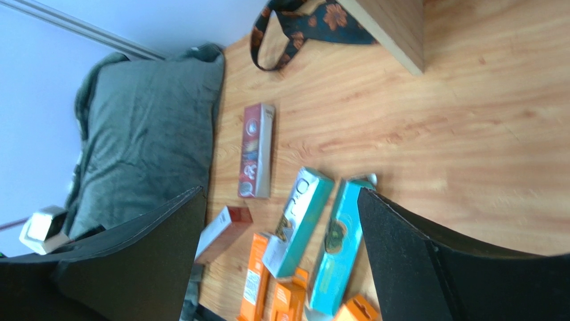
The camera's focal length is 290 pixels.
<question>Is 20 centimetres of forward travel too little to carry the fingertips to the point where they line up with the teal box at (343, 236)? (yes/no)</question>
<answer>No.</answer>
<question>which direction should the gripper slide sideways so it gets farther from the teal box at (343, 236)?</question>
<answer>Left.</answer>
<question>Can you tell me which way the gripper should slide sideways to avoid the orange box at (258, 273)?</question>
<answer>Right.</answer>
